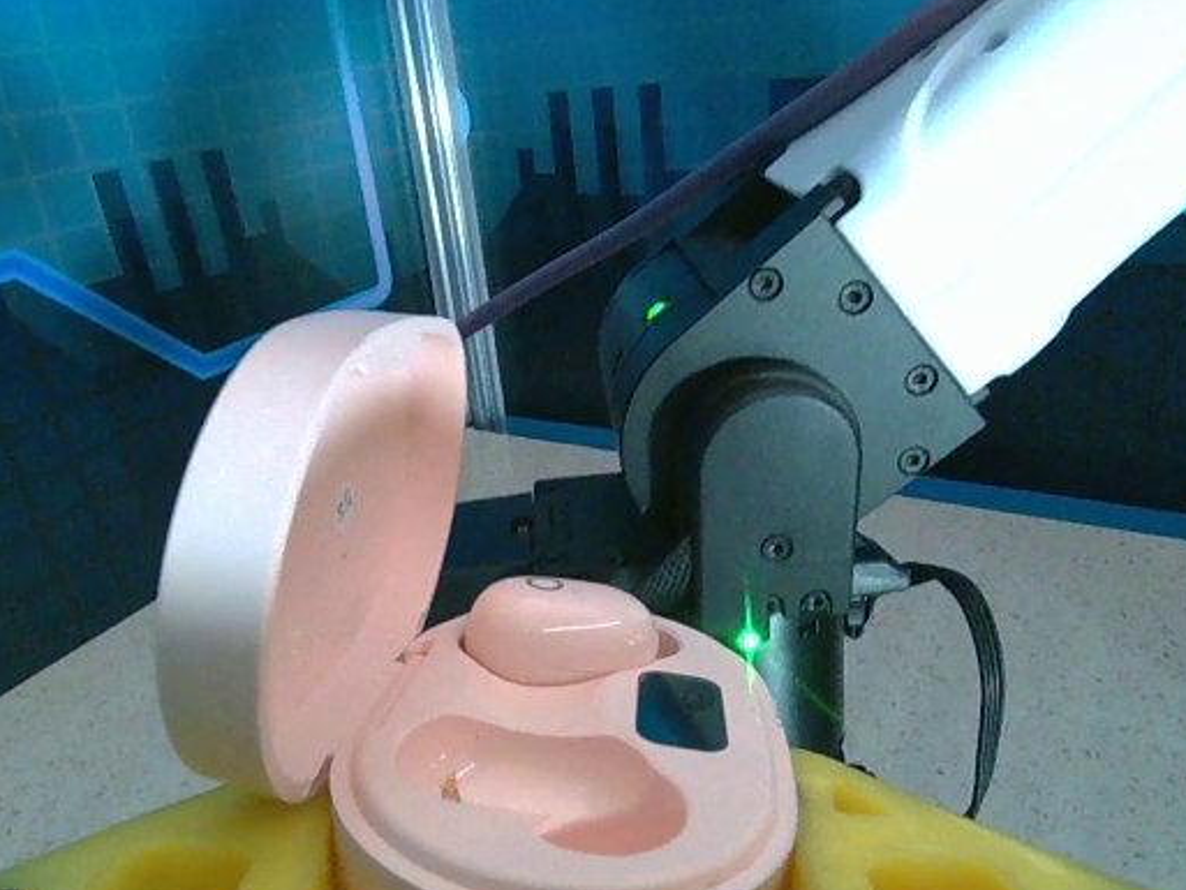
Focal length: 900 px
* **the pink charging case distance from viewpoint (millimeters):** 76
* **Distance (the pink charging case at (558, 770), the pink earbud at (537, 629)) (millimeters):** 17
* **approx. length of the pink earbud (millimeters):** 20
